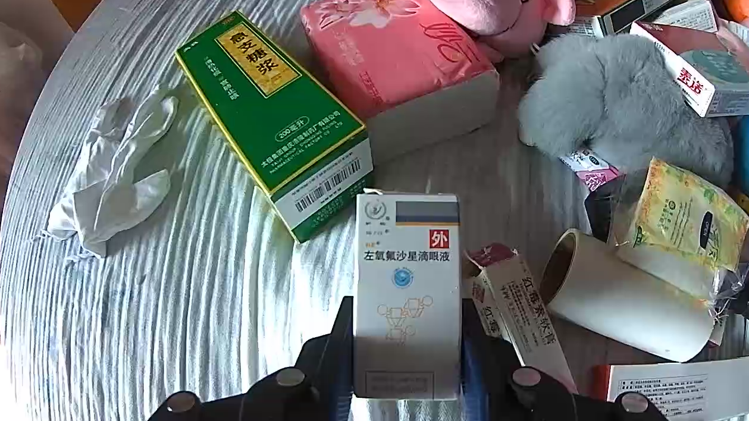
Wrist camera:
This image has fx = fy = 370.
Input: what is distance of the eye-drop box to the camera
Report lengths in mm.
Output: about 101 mm
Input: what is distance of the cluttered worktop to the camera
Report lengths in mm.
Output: about 184 mm
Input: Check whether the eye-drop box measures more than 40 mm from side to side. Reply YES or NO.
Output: NO
